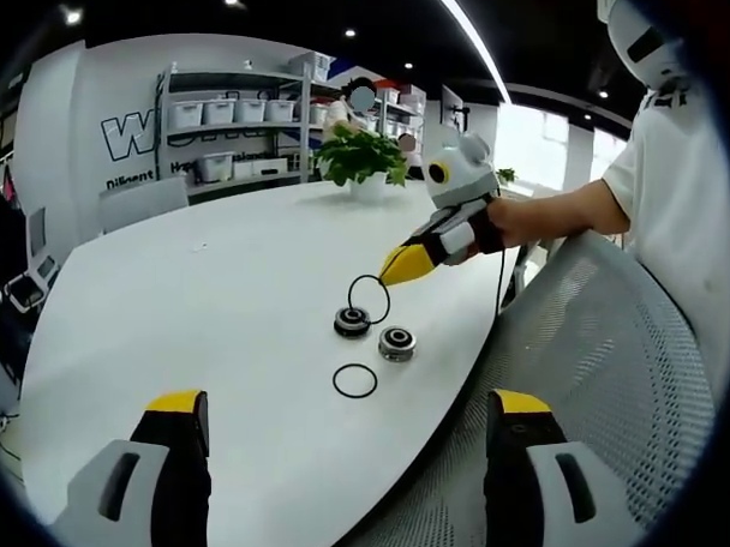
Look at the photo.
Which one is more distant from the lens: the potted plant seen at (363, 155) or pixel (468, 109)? pixel (468, 109)
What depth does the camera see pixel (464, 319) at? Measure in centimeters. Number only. 33.9
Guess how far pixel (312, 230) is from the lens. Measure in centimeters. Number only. 63.0
